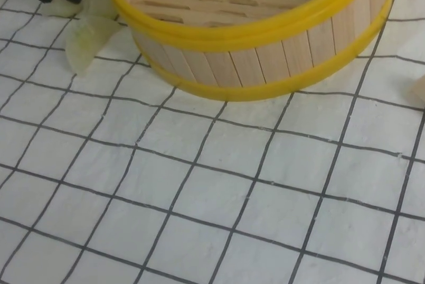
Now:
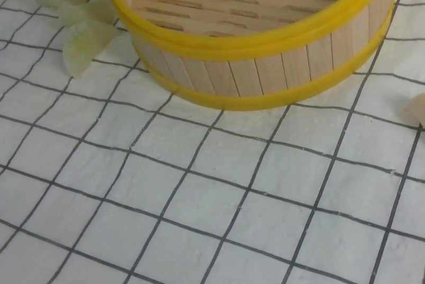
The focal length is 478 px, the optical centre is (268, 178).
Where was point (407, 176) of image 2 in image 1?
[415, 158]
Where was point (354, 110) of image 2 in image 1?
[358, 95]
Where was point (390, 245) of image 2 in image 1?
[400, 229]
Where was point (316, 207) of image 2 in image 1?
[324, 194]
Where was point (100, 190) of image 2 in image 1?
[108, 187]
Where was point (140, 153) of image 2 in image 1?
[146, 148]
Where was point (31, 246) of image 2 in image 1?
[44, 246]
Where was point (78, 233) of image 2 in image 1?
[90, 231]
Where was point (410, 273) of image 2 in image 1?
[421, 256]
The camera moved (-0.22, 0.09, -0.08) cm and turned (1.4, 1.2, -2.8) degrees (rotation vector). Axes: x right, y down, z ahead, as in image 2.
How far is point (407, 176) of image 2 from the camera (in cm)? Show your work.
Same point in image 1: (415, 158)
Lens distortion: small
With the camera's turn undone = (415, 158) rotated by (-1.4, -1.2, 2.8) degrees = (405, 177)
Shift in x = 405 - 407 = -2 px, too small to triangulate
Depth by eye ≈ 31.4 cm
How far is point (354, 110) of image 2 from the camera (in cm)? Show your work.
Same point in image 1: (358, 95)
Lens distortion: small
With the camera's turn undone = (358, 95) rotated by (-1.4, -1.2, 2.8) degrees = (351, 111)
Shift in x = 351 - 354 = -3 px, too small to triangulate
Depth by eye ≈ 34.9 cm
